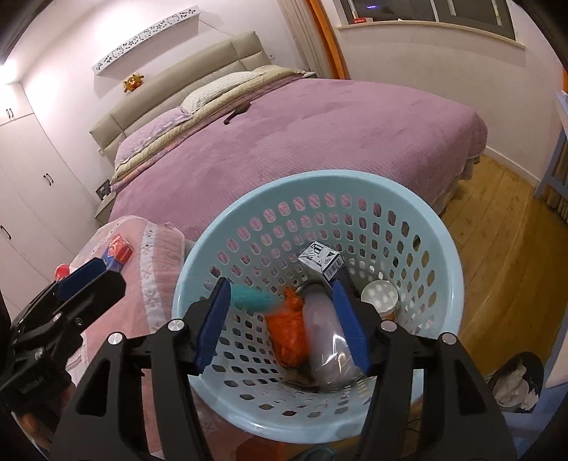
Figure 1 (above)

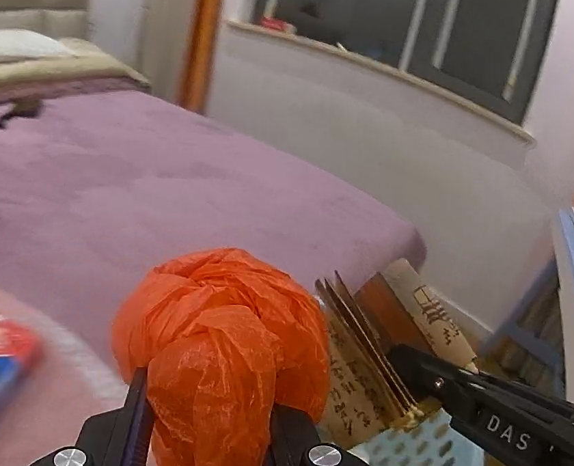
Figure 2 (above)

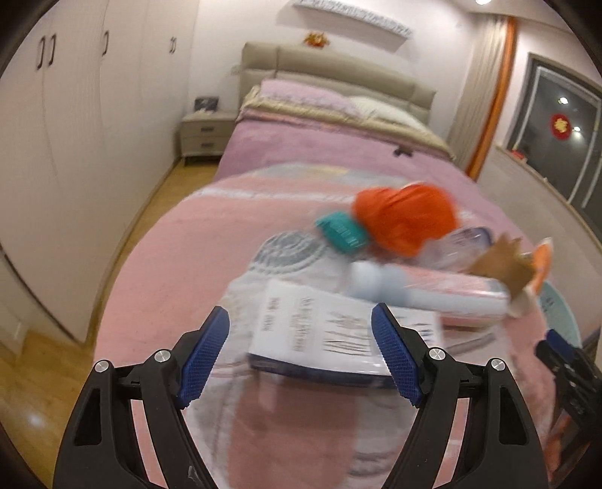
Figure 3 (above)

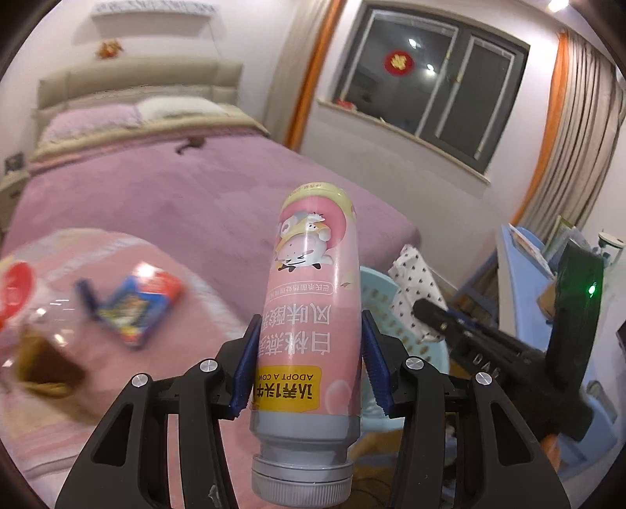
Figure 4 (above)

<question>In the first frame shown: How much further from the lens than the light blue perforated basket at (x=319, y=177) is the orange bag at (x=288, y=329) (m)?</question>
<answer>0.053</answer>
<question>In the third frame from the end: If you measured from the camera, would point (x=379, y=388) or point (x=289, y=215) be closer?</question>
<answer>point (x=379, y=388)</answer>
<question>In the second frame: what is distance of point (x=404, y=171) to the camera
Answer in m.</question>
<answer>1.843</answer>
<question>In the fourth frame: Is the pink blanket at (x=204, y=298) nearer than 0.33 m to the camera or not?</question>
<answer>yes</answer>
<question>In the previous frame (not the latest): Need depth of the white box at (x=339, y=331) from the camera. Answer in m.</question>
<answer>0.135</answer>
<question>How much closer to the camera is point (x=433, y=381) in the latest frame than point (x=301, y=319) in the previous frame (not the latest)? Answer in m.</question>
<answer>0.070</answer>
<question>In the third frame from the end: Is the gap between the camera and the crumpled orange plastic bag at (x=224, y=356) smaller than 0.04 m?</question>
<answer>no</answer>
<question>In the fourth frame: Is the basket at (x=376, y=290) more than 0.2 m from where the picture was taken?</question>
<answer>yes</answer>
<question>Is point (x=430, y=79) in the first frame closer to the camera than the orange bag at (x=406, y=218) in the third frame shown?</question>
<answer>no</answer>
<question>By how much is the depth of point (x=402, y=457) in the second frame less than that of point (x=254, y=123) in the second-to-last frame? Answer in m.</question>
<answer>0.798</answer>
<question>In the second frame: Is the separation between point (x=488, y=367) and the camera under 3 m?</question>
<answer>yes</answer>
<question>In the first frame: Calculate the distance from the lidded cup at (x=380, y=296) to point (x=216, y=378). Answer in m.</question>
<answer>0.224</answer>
